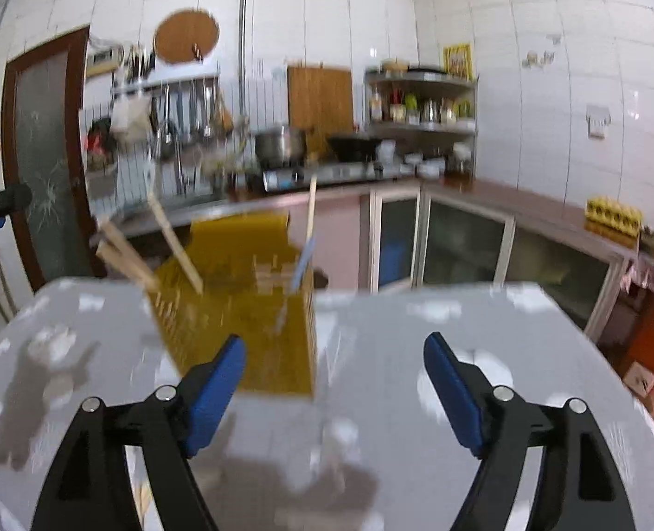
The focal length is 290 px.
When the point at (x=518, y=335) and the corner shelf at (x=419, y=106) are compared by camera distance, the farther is the corner shelf at (x=419, y=106).
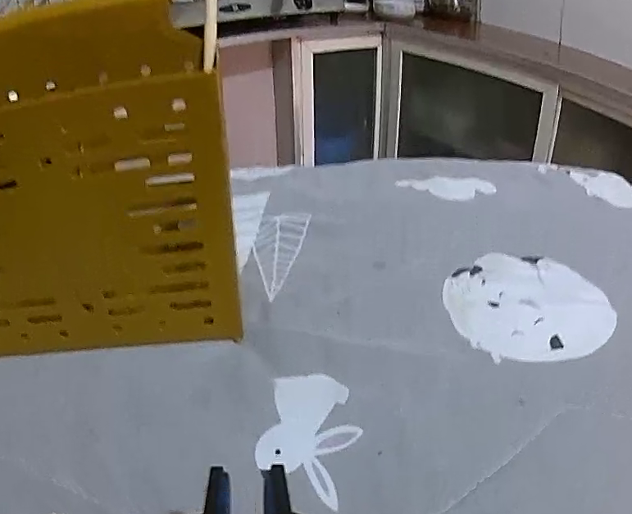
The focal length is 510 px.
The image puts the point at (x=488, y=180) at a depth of 39.4 cm.
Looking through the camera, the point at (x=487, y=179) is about 39.5 cm away.
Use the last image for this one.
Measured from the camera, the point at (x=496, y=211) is 35.5 cm away.
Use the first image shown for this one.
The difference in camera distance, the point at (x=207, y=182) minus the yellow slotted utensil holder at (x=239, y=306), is 115.4 cm.
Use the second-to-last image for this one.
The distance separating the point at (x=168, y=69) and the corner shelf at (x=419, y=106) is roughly 155.0 cm.
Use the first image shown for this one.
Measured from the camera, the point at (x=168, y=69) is 104.4 cm away.
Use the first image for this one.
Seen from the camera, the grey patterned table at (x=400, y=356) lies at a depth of 31.1 cm.
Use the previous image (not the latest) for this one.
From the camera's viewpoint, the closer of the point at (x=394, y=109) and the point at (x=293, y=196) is the point at (x=293, y=196).
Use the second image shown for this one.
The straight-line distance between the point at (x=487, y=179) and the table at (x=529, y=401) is 22.7 cm.
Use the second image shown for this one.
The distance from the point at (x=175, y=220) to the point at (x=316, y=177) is 18.7 cm.
